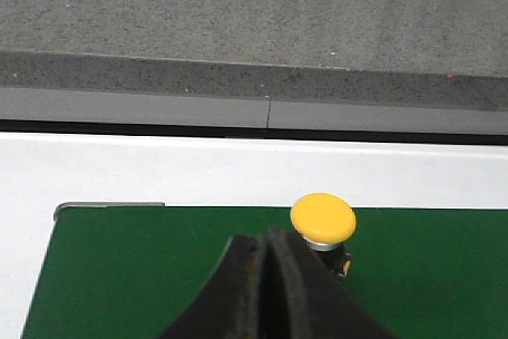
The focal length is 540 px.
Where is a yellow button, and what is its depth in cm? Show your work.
Location: (322, 218)
Opposite edges: (291, 218), (354, 218)
Span in pixels = 354 − 291 = 63 px
Real span ≈ 3.6 cm
Depth = focal length × real span / span in pixels = 540 × 3.6 / 63 = 30.9 cm
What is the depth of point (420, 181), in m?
0.577
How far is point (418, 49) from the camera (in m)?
0.610
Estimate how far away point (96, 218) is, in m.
0.398
